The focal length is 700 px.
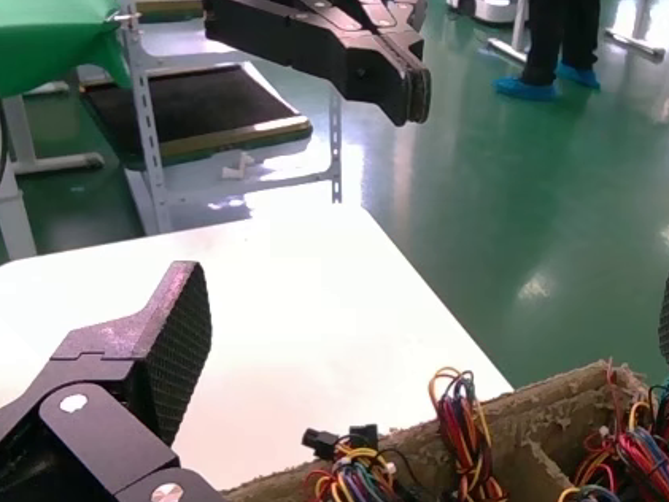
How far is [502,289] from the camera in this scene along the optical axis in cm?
195.4

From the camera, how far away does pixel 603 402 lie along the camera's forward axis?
439 mm

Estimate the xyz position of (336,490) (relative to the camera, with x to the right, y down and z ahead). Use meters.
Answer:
(0.002, 0.129, 0.378)

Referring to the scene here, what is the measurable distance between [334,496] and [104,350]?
29.1cm

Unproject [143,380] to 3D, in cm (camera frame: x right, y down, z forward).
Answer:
(-3.1, 2.1, 11.5)

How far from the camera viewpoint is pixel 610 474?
14.35 inches

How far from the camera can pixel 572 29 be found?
9.842 ft

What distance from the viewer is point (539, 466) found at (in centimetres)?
40.3

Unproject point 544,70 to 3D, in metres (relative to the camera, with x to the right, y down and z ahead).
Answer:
(0.930, -0.800, 2.988)

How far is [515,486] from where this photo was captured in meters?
0.426

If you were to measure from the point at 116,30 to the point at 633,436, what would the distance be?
1.346m

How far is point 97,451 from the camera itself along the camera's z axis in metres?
0.090

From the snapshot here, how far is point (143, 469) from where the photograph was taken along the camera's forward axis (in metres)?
0.086

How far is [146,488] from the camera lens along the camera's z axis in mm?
83
